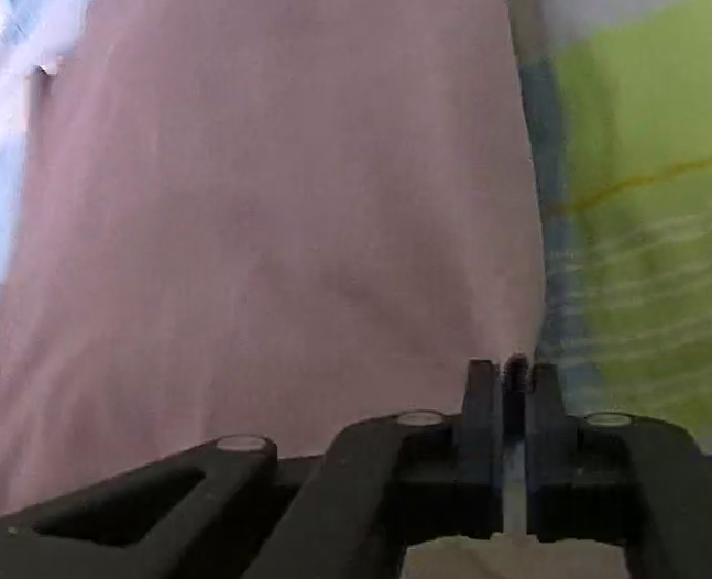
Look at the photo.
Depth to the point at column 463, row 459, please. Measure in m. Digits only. 0.098
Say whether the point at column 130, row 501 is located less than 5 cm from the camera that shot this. no
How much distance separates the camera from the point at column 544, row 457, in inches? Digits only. 3.9
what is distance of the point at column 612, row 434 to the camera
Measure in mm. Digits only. 97
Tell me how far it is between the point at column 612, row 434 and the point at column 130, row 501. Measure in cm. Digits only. 5.7
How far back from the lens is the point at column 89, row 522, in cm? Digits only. 8.2
